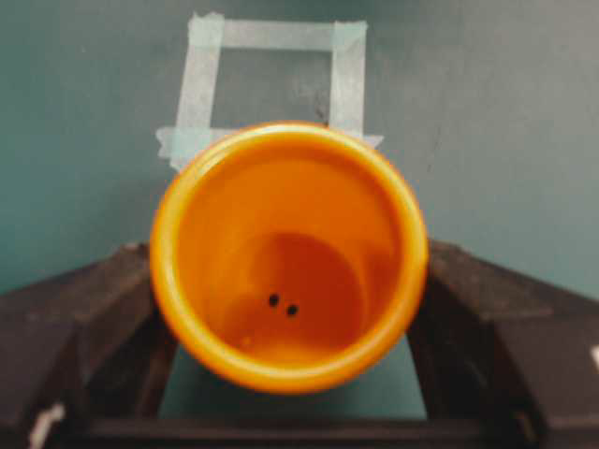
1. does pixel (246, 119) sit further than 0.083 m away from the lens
Yes
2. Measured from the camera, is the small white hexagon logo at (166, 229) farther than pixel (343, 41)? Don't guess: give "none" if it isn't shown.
none
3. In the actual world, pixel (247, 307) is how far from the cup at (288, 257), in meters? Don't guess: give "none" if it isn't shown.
0.017 m
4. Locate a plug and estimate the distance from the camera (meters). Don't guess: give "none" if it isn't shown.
none
